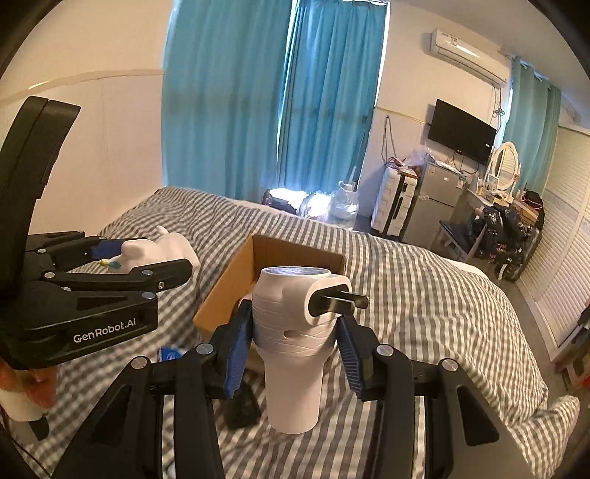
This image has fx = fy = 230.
### Determine the additional camera distance of the spot at (242,90) over the spot at (465,295). In inches, please. Just the number.
37.8

### Is the box at pixel (221,299) set back farther from the camera than the white hair dryer at pixel (295,332)? Answer yes or no.
Yes.

### The spot at (286,136) — depth? In inches, please. Just the number.
87.7

